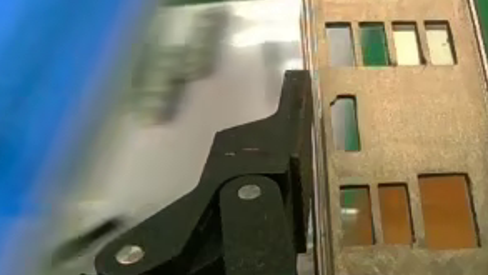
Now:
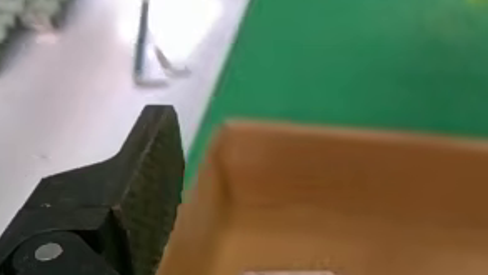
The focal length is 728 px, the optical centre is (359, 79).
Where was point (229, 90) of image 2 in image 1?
hidden
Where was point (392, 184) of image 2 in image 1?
out of view
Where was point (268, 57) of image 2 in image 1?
hidden
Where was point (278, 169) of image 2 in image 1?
hidden
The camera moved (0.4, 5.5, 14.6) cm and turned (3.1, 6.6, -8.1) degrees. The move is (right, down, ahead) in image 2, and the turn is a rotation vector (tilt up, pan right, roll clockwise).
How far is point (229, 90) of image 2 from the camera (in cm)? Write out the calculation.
Match in image 1: hidden, so can't triangulate
Estimated depth ≈ 43.8 cm
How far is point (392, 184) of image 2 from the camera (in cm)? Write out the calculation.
Match in image 1: out of view, so can't triangulate
Estimated depth ≈ 35.5 cm
